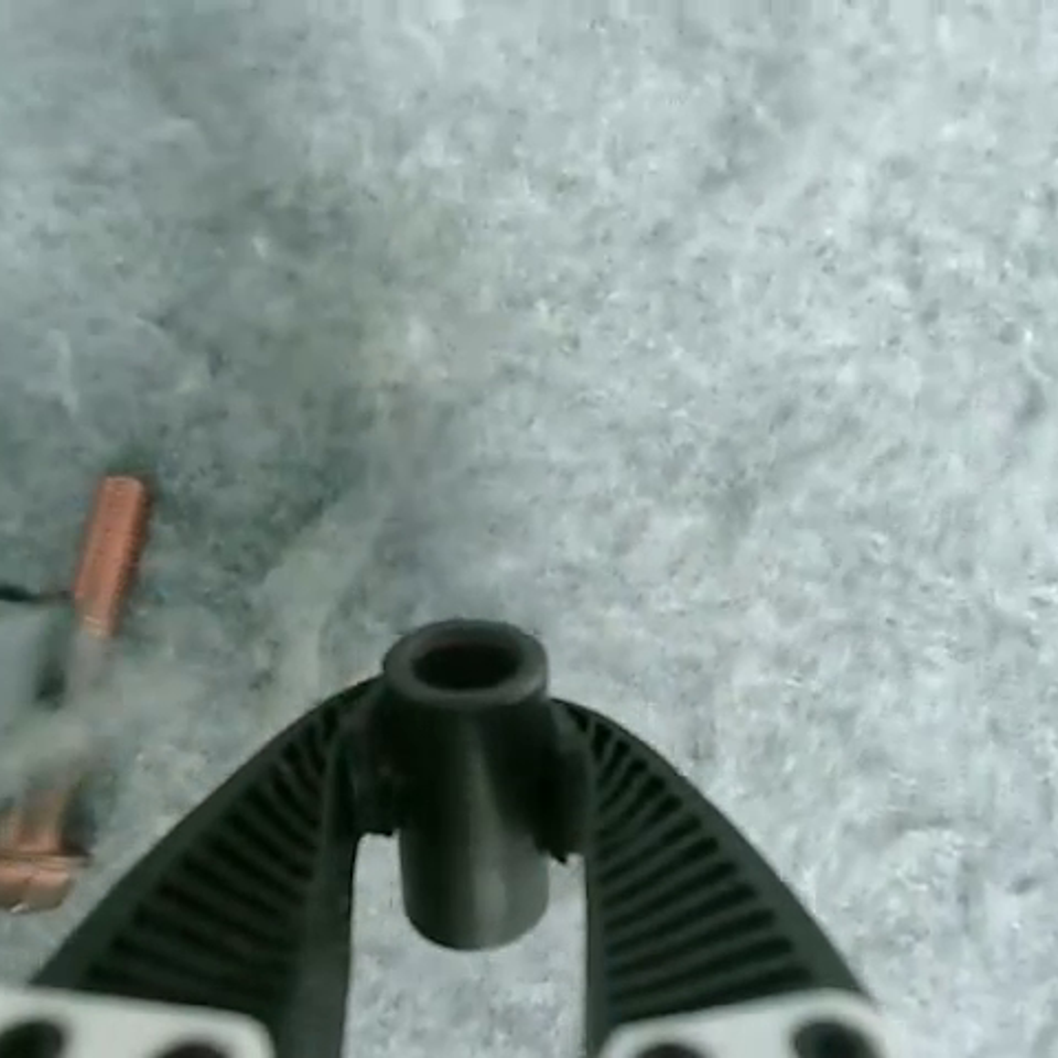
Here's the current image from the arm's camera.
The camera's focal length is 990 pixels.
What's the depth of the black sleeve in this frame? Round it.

Depth: 11 centimeters.

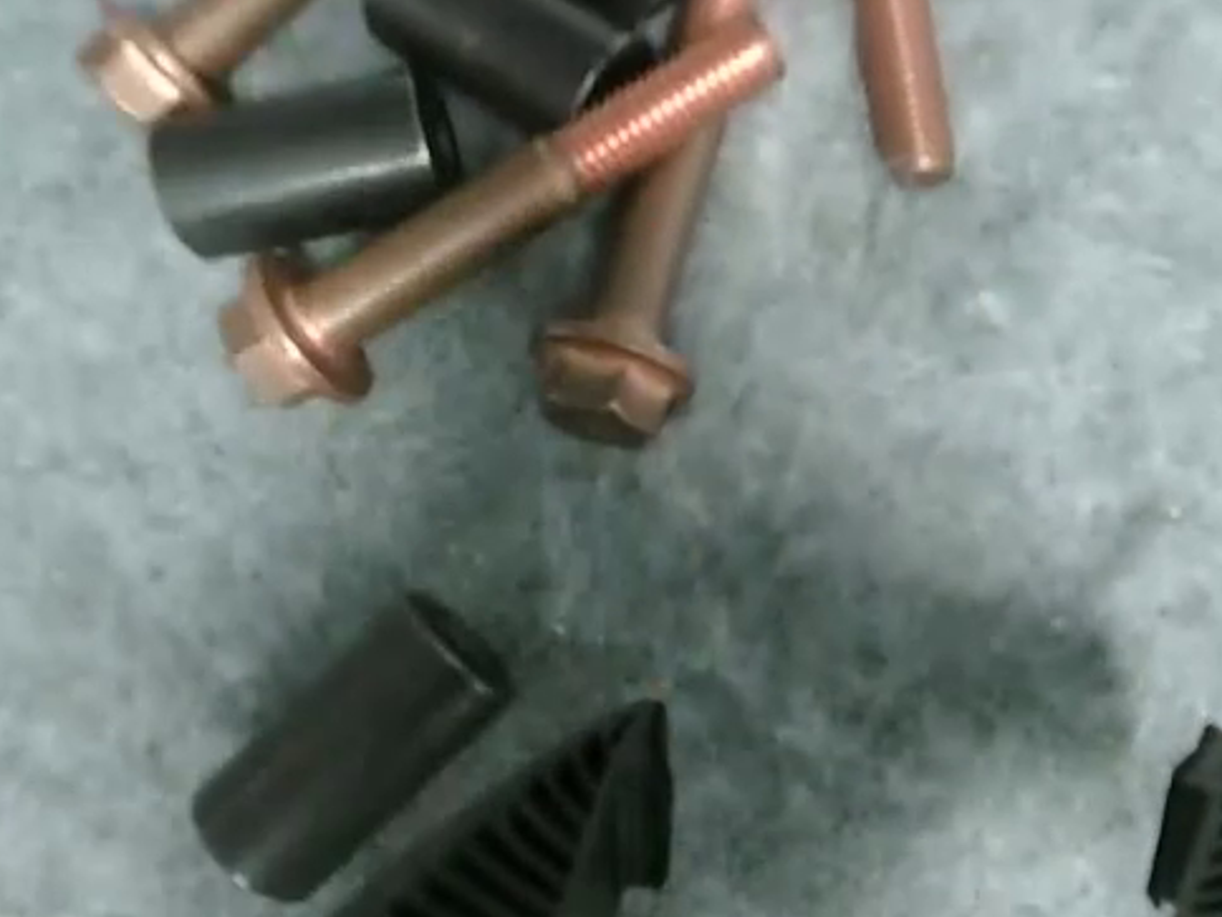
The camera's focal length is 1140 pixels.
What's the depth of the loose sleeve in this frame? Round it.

Depth: 13 centimeters.

